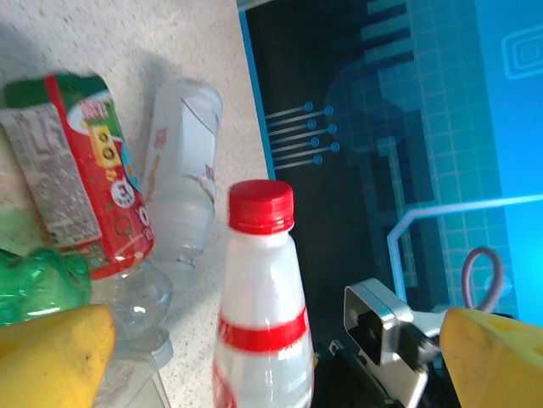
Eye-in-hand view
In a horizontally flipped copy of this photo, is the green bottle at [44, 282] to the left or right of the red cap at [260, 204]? Right
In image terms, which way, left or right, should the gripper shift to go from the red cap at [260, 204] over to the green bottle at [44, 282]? Left
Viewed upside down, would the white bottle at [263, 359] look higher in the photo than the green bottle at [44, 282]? Yes
